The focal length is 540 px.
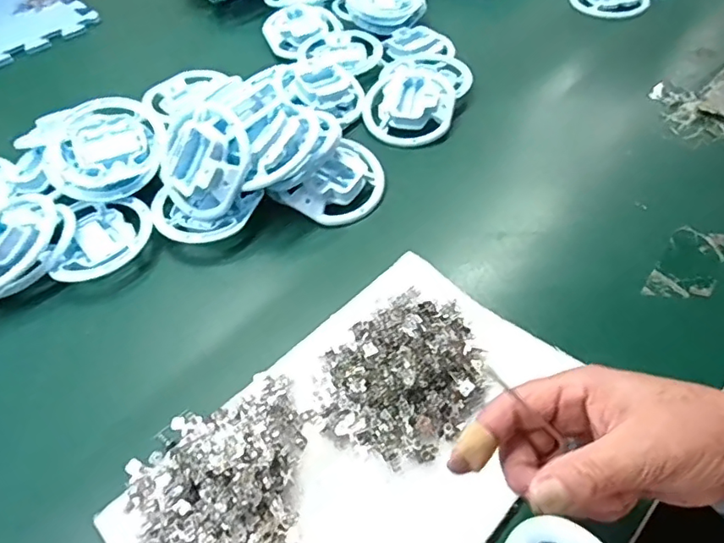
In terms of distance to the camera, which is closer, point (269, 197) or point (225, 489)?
point (225, 489)

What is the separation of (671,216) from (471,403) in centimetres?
28.4

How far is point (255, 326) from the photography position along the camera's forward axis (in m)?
0.475

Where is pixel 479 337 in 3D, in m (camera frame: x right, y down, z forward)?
(0.090, 0.050, 0.410)

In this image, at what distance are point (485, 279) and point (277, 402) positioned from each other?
207 millimetres

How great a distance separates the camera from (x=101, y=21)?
83.3cm

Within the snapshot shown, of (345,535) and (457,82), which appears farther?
(457,82)

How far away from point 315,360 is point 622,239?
0.976ft

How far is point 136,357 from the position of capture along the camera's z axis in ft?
1.441

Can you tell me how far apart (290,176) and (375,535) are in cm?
31.1

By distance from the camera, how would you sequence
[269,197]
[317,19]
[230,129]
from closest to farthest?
[230,129] → [269,197] → [317,19]

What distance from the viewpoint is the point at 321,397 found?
0.387m

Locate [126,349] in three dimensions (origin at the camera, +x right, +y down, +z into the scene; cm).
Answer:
(-19.3, 6.4, 44.2)

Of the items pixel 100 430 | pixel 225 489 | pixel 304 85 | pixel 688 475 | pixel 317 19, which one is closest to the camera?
pixel 688 475

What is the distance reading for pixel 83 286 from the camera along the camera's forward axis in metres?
0.475

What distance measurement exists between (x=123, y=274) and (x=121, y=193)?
0.092 meters

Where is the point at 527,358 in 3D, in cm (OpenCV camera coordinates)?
(12.2, 6.4, 39.9)

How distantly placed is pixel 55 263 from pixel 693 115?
2.214 feet

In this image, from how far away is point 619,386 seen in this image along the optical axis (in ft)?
0.907

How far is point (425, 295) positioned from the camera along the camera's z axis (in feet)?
1.436

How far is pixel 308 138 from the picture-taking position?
501mm

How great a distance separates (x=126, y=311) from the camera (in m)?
0.461

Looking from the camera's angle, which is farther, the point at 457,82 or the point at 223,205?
the point at 457,82
